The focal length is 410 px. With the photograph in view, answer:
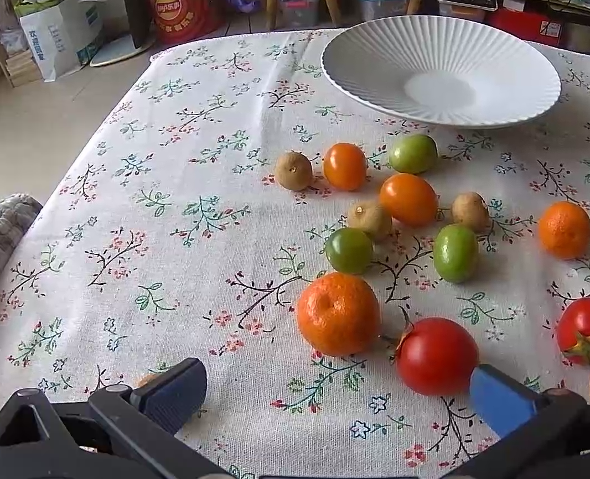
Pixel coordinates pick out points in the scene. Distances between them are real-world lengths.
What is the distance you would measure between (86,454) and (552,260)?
0.26 metres

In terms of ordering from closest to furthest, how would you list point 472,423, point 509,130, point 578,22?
point 472,423
point 509,130
point 578,22

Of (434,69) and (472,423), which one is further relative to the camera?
(434,69)

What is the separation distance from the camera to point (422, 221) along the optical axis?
244 mm

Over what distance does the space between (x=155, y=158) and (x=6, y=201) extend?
15.8 centimetres

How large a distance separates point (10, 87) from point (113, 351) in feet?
6.10

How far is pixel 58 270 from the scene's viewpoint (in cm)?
27.3

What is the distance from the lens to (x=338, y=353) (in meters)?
0.19

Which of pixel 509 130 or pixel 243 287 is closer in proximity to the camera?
pixel 243 287

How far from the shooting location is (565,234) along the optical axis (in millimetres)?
211

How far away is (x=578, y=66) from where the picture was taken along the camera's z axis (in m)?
0.38

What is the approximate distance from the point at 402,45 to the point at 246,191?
223mm

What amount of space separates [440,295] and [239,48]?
37.8cm

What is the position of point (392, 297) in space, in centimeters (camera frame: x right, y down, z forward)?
(5.4, 3.3, 22.6)

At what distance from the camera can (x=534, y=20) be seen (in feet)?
3.22

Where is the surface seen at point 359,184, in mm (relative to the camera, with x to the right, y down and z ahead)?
(43, -37, 273)

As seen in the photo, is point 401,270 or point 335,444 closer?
point 335,444

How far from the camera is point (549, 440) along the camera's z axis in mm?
64

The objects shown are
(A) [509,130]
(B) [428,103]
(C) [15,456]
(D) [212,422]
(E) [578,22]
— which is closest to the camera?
(C) [15,456]

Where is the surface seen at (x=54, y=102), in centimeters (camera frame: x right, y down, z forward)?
(-85.5, -49.3, 122.0)

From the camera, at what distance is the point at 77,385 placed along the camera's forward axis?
0.21m

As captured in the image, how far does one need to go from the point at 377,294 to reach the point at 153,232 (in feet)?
0.53

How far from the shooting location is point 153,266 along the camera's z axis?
0.26 meters
